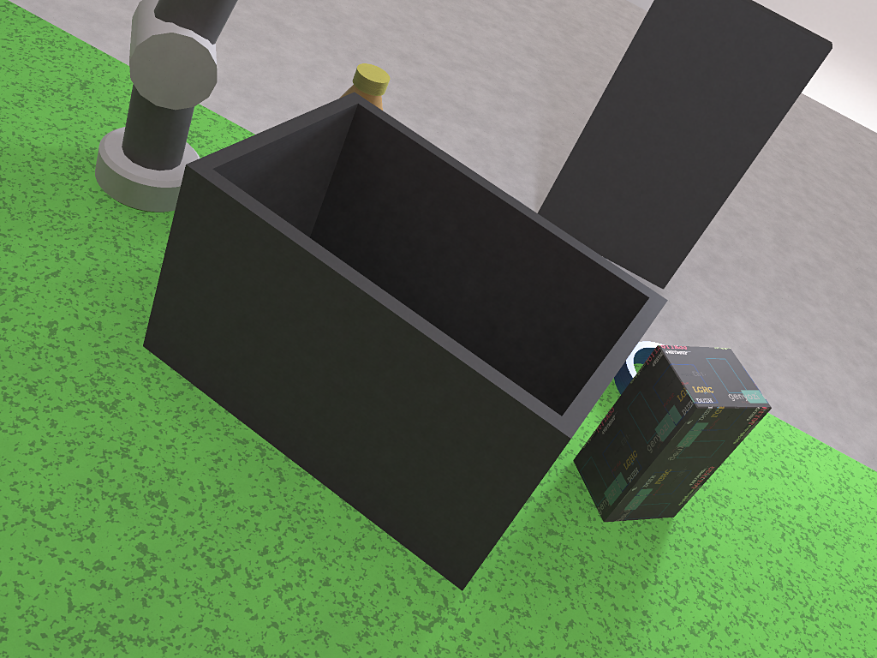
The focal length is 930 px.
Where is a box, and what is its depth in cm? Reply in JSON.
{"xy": [669, 432], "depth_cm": 68.4}
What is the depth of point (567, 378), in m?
0.758
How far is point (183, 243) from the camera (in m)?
0.630
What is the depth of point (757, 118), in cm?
254.1
